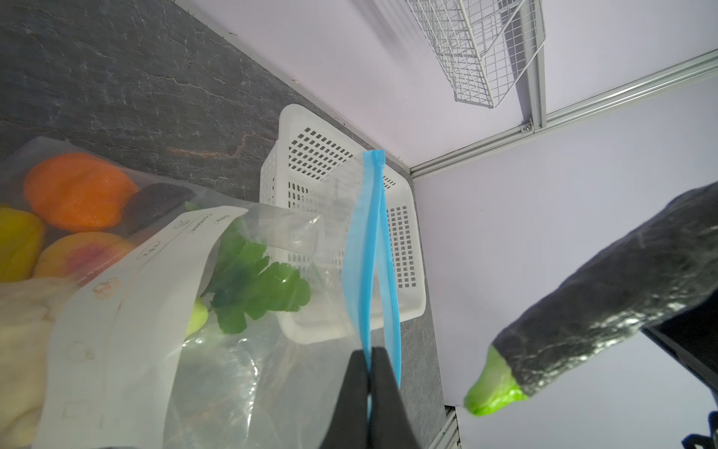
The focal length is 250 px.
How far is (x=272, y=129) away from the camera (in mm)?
412

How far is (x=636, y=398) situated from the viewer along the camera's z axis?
0.560 meters

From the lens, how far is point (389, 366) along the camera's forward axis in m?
0.080

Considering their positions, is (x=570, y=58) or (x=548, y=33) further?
(x=570, y=58)

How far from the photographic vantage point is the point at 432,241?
868mm

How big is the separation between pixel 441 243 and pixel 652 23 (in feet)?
2.052

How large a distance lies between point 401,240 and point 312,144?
26.8 centimetres

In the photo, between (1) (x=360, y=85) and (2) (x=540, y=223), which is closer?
(1) (x=360, y=85)

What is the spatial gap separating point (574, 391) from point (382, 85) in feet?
2.691

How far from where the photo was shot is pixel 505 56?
0.502 m

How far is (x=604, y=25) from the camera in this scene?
461mm

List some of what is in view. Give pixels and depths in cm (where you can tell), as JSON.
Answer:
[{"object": "dark green-tipped vegetable", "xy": [622, 296]}, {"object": "zip-top bag", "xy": [233, 369]}, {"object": "zipper", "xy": [369, 240], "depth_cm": 7.6}]

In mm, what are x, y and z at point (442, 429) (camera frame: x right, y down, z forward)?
(210, 518, 671)

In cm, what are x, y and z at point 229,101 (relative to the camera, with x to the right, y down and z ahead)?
(-19.1, -15.8, 35.8)

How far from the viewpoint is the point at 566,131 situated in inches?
27.27

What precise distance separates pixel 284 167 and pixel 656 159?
32.93 inches

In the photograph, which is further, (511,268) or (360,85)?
(511,268)

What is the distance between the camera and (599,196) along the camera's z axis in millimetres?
638
